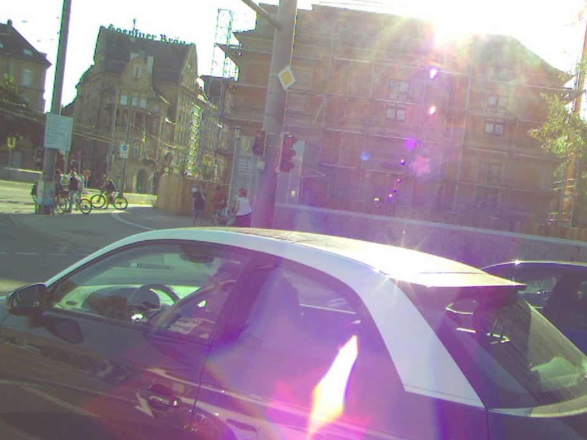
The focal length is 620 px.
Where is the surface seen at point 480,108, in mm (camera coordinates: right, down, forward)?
(11468, -6598, 36769)

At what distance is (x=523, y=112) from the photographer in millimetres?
36524

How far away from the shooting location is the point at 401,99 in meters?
42.9

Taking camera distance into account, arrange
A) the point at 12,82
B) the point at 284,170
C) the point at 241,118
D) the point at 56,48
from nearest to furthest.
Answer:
the point at 284,170, the point at 56,48, the point at 241,118, the point at 12,82

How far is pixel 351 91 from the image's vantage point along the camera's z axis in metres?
37.3

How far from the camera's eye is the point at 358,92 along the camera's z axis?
37.2m

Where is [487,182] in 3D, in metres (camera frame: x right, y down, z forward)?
(11.97, -2.23, 37.01)

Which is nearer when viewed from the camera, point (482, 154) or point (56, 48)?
point (56, 48)

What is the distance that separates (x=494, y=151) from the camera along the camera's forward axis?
117ft

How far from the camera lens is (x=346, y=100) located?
1503 inches

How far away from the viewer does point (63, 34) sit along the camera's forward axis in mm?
25435

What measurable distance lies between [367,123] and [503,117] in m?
8.10

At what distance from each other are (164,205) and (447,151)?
1724 centimetres

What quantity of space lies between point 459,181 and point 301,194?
11.5 metres

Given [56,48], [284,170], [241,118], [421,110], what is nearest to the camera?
[284,170]

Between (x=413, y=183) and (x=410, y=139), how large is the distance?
99.6 inches

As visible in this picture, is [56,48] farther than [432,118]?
No

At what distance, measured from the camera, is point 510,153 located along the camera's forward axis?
116ft

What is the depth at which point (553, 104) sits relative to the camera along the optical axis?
9.66 m

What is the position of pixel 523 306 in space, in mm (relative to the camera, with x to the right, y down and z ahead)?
(972, 352, 2510)

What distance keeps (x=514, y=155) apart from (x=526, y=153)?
1.48 meters

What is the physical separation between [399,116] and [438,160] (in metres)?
8.03

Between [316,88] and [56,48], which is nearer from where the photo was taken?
[56,48]
